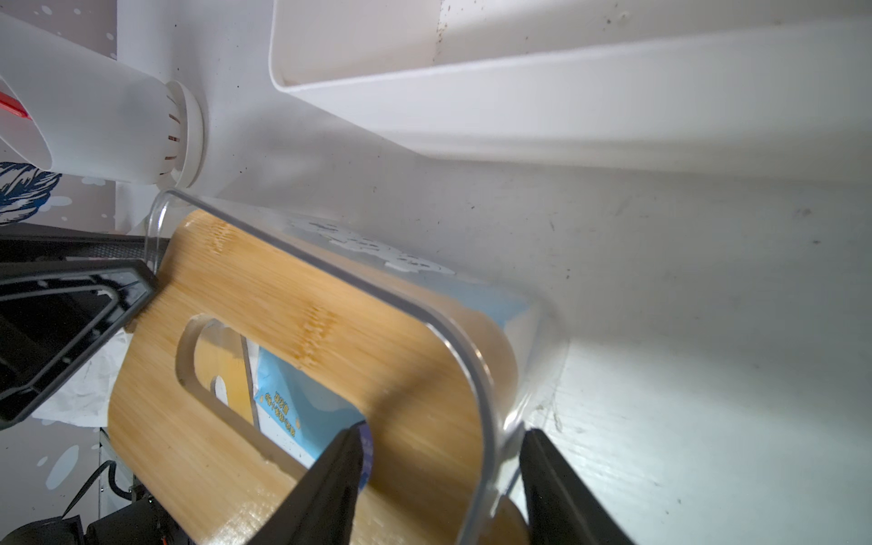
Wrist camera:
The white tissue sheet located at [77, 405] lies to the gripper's left.
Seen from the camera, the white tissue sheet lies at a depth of 260 millimetres.
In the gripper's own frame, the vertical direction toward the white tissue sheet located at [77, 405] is down.
